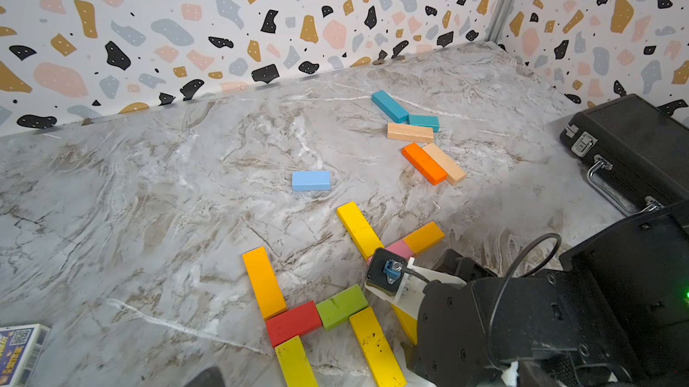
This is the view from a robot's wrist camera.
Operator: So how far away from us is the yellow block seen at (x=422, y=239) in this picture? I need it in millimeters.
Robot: 427 mm
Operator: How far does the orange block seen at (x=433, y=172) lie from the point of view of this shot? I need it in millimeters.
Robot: 504 mm
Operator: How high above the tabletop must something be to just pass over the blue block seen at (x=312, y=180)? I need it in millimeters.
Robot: 16 mm
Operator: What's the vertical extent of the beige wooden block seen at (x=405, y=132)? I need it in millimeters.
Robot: 15 mm
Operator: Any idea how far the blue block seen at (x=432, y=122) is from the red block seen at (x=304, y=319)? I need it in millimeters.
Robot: 414 mm
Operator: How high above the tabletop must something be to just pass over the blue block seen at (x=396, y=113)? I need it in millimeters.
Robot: 18 mm
